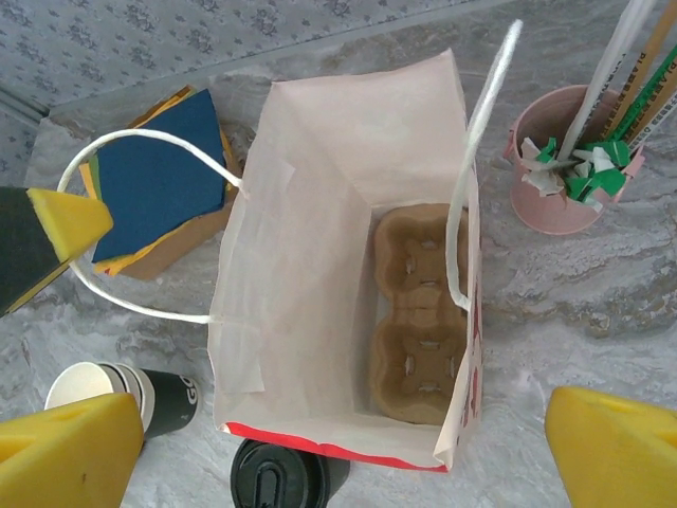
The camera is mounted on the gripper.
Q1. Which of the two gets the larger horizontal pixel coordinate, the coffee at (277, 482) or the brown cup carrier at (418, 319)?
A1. the brown cup carrier

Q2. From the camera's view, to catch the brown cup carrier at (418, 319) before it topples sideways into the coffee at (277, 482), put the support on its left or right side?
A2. left

